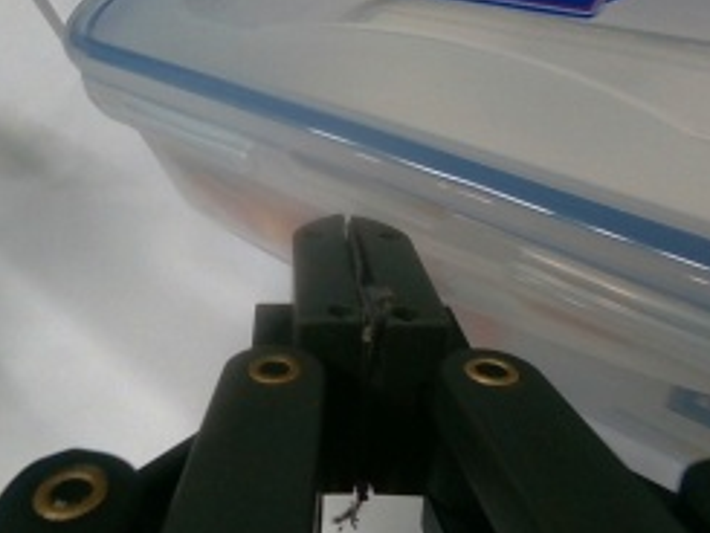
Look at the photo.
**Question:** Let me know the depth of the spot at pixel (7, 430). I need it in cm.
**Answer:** Approximately 17.5 cm

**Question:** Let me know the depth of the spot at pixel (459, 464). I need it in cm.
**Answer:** Approximately 7.0 cm

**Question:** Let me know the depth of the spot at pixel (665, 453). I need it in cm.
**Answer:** Approximately 13.1 cm

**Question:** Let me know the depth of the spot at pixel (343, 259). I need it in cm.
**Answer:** Approximately 9.3 cm

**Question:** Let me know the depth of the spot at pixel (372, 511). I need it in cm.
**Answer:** Approximately 14.4 cm

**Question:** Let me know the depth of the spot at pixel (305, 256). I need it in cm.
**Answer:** Approximately 9.2 cm

